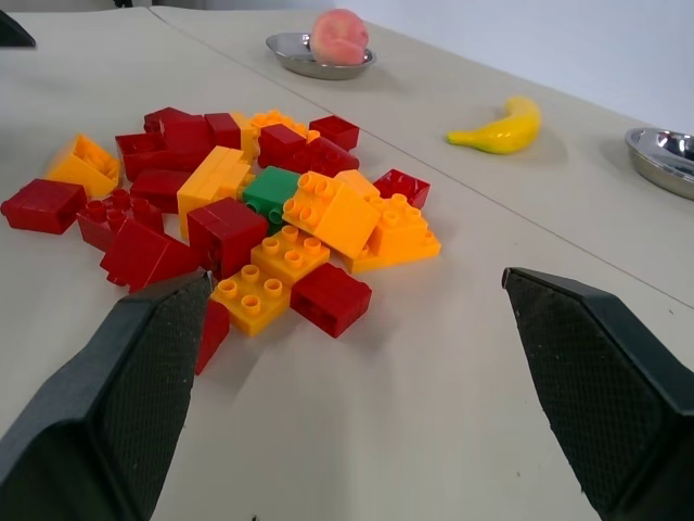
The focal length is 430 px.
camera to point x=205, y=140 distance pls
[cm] 30.8
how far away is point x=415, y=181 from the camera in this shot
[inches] 12.0
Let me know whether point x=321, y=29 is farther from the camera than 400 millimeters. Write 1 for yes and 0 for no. 1
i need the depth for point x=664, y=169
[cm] 39.9
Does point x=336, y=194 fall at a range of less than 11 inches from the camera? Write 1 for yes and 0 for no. 1
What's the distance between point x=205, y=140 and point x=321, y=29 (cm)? 28.8
